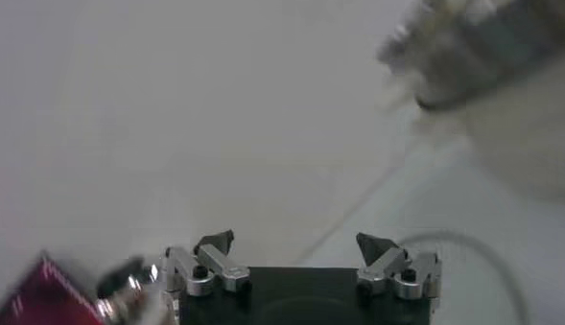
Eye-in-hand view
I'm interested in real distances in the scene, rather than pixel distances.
dist point (353, 100) to point (553, 228) = 16 inches
point (153, 288) z-depth = 25 inches
spatial distance point (364, 67) to point (560, 69) = 12 inches
measured depth of point (553, 228) = 12 inches
sensor-to-point (364, 67) distance = 25 inches
3D dist point (153, 288) to point (92, 163) = 12 inches
camera depth of point (417, 225) = 19 inches
